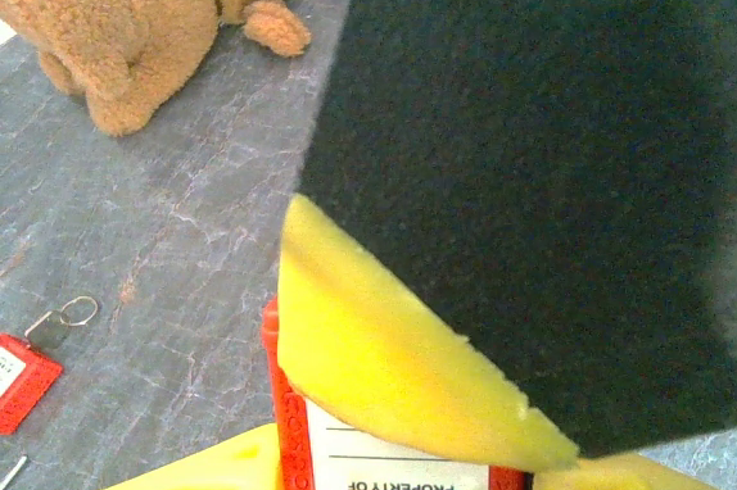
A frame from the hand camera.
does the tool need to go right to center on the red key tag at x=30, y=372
no

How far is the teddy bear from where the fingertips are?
36.8 cm

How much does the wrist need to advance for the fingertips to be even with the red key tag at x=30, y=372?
15.8 cm

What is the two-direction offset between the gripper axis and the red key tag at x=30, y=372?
left 21.9 cm, down 11.1 cm

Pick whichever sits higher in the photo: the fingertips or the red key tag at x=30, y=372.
the red key tag at x=30, y=372

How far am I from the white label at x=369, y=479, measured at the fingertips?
2.3 cm

